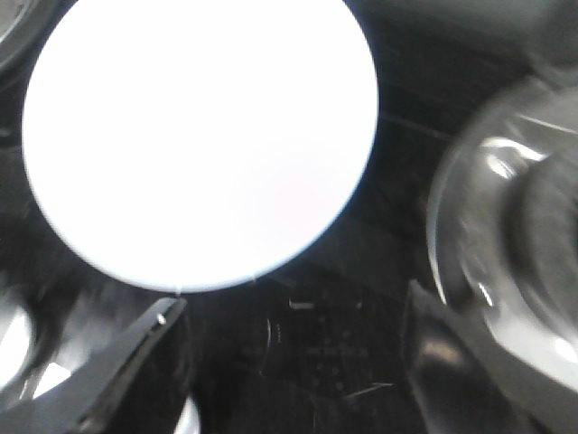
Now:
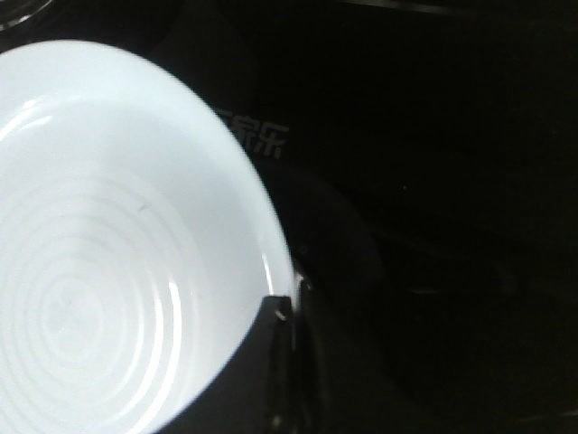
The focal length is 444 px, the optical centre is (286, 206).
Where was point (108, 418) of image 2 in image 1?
out of view
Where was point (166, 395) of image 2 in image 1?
out of view
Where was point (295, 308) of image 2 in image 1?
on the gripper
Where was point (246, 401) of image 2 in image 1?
on the gripper
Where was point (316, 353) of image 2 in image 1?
on the gripper
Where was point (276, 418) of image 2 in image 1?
on the gripper
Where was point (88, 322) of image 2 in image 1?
out of view
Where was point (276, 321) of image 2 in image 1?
on the gripper
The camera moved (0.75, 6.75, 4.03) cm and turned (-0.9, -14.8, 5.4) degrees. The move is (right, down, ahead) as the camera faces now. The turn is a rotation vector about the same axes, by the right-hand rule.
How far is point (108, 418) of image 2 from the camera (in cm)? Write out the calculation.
In image 1: out of view, so can't triangulate
Estimated depth ≈ 13.5 cm
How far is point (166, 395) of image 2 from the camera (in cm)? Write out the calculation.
In image 1: out of view, so can't triangulate
Estimated depth ≈ 13.3 cm
